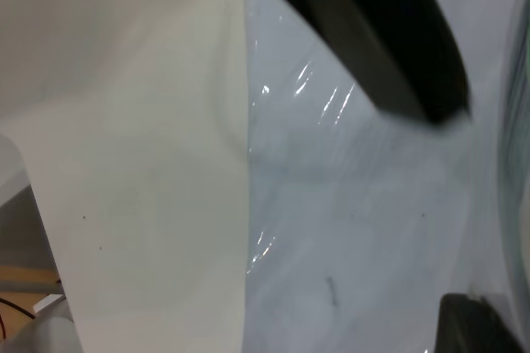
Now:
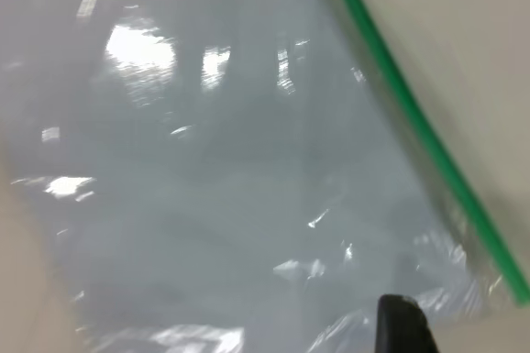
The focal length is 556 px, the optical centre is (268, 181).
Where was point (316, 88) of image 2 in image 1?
out of view
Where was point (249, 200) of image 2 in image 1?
out of view
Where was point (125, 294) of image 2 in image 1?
out of view
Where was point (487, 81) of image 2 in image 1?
out of view
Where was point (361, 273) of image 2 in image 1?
out of view
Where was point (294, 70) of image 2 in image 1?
out of view
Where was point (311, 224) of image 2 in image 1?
out of view
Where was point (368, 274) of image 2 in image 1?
out of view
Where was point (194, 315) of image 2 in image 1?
out of view
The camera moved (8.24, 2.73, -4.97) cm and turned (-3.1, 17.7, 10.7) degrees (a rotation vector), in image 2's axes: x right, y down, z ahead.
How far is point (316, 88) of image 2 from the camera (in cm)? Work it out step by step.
Same point in image 1: out of view, so can't triangulate
Estimated depth ~ 30.5 cm
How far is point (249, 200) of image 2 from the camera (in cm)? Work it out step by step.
Same point in image 1: out of view, so can't triangulate
Estimated depth ~ 31.0 cm
